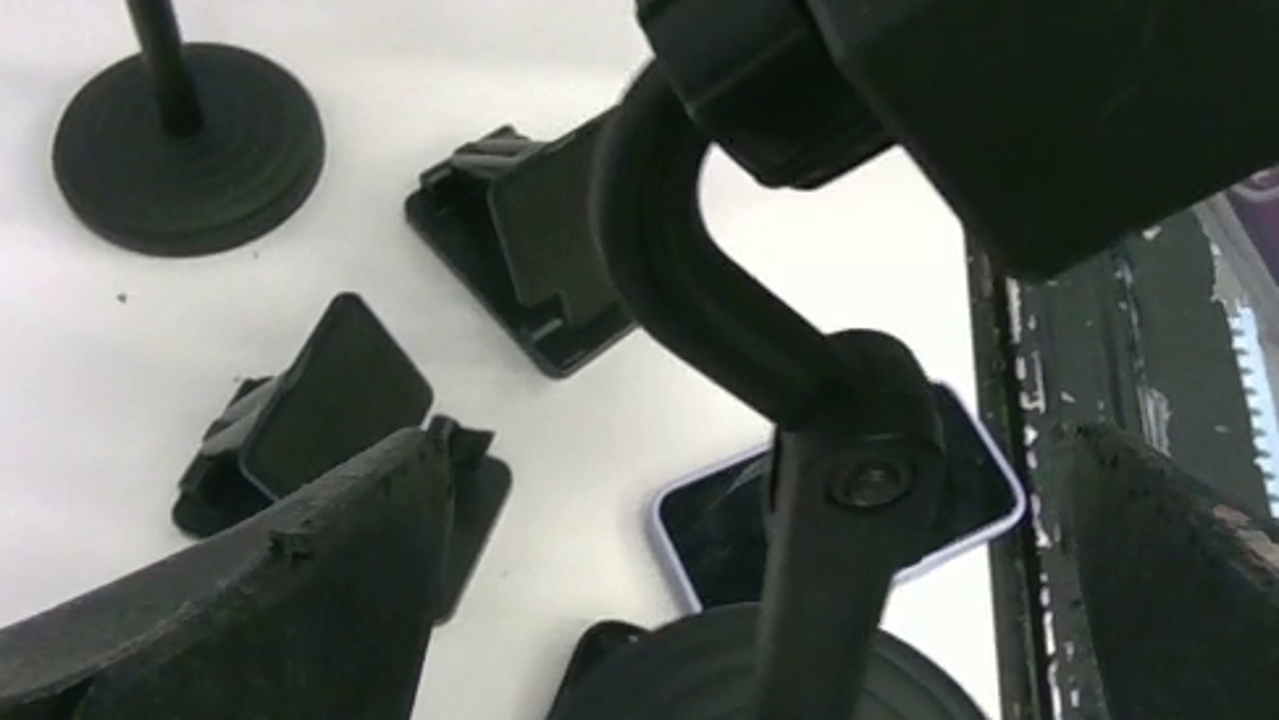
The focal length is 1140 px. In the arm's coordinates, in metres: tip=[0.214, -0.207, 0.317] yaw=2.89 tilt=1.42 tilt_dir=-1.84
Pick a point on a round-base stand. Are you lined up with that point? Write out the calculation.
Round-base stand: at (177, 195)
Spot straight below the gripper: (756, 453)
Offset right in the picture ~ -0.221 m
Offset up in the picture ~ 0.236 m
Picture right, in the arm's axes = (cos(yaw), sin(yaw)) = (cos(2.89), sin(2.89)) = (-0.969, 0.249)
Picture up, in the arm's axes = (-sin(yaw), cos(yaw)) = (-0.249, -0.969)
Move = offset right * picture right + offset up * picture up = -0.221 * (-0.969, 0.249) + 0.236 * (-0.249, -0.969) = (0.155, -0.284) m
New position = tip + move = (0.214, -0.207) + (0.155, -0.284) = (0.369, -0.491) m
Length of the move = sqrt(0.155**2 + (-0.284)**2) = 0.324 m
Lined up (within 0.02 m)? 0.324 >= 0.02, so no
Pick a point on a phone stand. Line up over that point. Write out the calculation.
Phone stand: at (502, 201)
Spot straight below the gripper: (756, 453)
Offset right in the picture ~ -0.070 m
Offset up in the picture ~ 0.189 m
Picture right, in the arm's axes = (cos(yaw), sin(yaw)) = (cos(2.89), sin(2.89)) = (-0.969, 0.249)
Picture up, in the arm's axes = (-sin(yaw), cos(yaw)) = (-0.249, -0.969)
Move = offset right * picture right + offset up * picture up = -0.070 * (-0.969, 0.249) + 0.189 * (-0.249, -0.969) = (0.021, -0.201) m
New position = tip + move = (0.214, -0.207) + (0.021, -0.201) = (0.235, -0.408) m
Length of the move = sqrt(0.021**2 + (-0.201)**2) = 0.202 m
Already lined up (within 0.02 m)? 0.202 >= 0.02, so no
